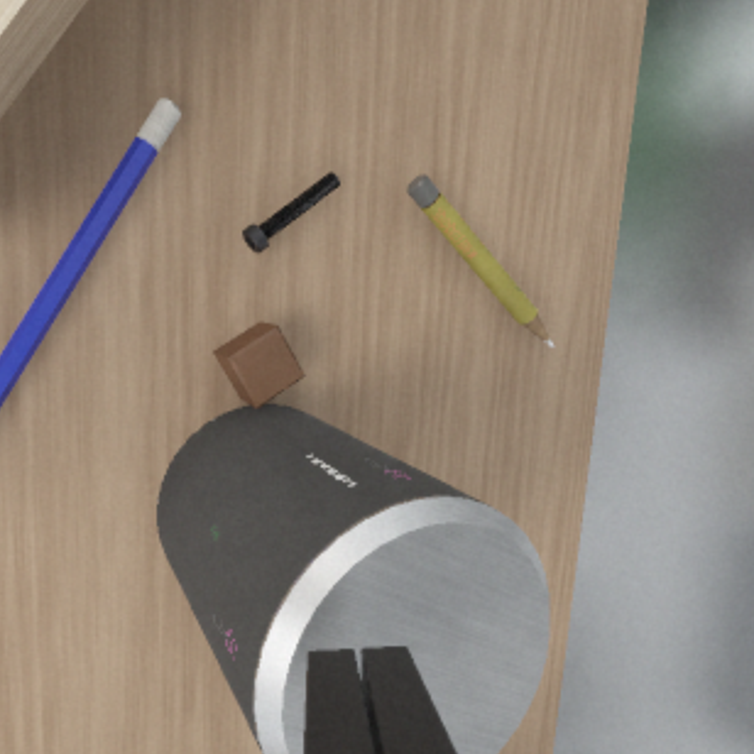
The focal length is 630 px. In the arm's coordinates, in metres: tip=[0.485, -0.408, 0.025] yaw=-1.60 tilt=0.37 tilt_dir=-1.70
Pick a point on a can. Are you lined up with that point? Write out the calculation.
Can: pixel (348, 576)
Spot straight below the gripper: (322, 654)
Error right in the picture ≈ 0.007 m
Error up in the picture ≈ 0.015 m
Picture right, in the arm's axes = (cos(yaw), sin(yaw)) = (cos(-1.60), sin(-1.60)) = (-0.029, -1.000)
Picture up, in the arm's axes = (-sin(yaw), cos(yaw)) = (1.000, -0.029)
Move = error right * picture right + error up * picture up = 0.007 * (-0.029, -1.000) + 0.015 * (1.000, -0.029) = (0.015, -0.007) m
New position = tip + move = (0.485, -0.408) + (0.015, -0.007) = (0.500, -0.415) m
Distance to move = sqrt(0.015^2 + (-0.007)^2) = 0.017 m
Lined up (within 0.02 m)? 0.017 < 0.02, so yes
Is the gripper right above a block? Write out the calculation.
Block: pixel (260, 363)
Spot straight below the gripper: (322, 654)
Error right in the picture ≈ 0.022 m, after correcting for the viewing angle (in raw pixels, the point is left of the landing spot)
Error up in the picture ≈ 0.043 m
Picture right, in the arm's axes = (cos(yaw), sin(yaw)) = (cos(-1.60), sin(-1.60)) = (-0.029, -1.000)
Picture up, in the arm's axes = (-sin(yaw), cos(yaw)) = (1.000, -0.029)
Move = error right * picture right + error up * picture up = 0.022 * (-0.029, -1.000) + 0.043 * (1.000, -0.029) = (0.042, -0.023) m
New position = tip + move = (0.485, -0.408) + (0.042, -0.023) = (0.527, -0.431) m
Distance to move = sqrt(0.042^2 + (-0.023)^2) = 0.048 m
Lined up (within 0.02 m)? 0.048 >= 0.02, so no
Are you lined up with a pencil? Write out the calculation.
Pencil: pixel (50, 299)
Spot straight below the gripper: (322, 654)
Error right in the picture ≈ -0.038 m
Error up in the picture ≈ 0.066 m
Picture right, in the arm's axes = (cos(yaw), sin(yaw)) = (cos(-1.60), sin(-1.60)) = (-0.029, -1.000)
Picture up, in the arm's axes = (-sin(yaw), cos(yaw)) = (1.000, -0.029)
Move = error right * picture right + error up * picture up = -0.038 * (-0.029, -1.000) + 0.066 * (1.000, -0.029) = (0.067, 0.036) m
New position = tip + move = (0.485, -0.408) + (0.067, 0.036) = (0.552, -0.372) m
Distance to move = sqrt(0.067^2 + 0.036^2) = 0.076 m
Lined up (within 0.02 m)? 0.076 >= 0.02, so no
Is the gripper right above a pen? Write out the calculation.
Pen: pixel (476, 253)
Spot straight below the gripper: (322, 654)
Error right in the picture ≈ 0.115 m
Error up in the picture ≈ 0.073 m
Picture right, in the arm's axes = (cos(yaw), sin(yaw)) = (cos(-1.60), sin(-1.60)) = (-0.029, -1.000)
Picture up, in the arm's axes = (-sin(yaw), cos(yaw)) = (1.000, -0.029)
Move = error right * picture right + error up * picture up = 0.115 * (-0.029, -1.000) + 0.073 * (1.000, -0.029) = (0.070, -0.117) m
New position = tip + move = (0.485, -0.408) + (0.070, -0.117) = (0.555, -0.525) m
Distance to move = sqrt(0.070^2 + (-0.117)^2) = 0.136 m
Lined up (within 0.02 m)? 0.136 >= 0.02, so no
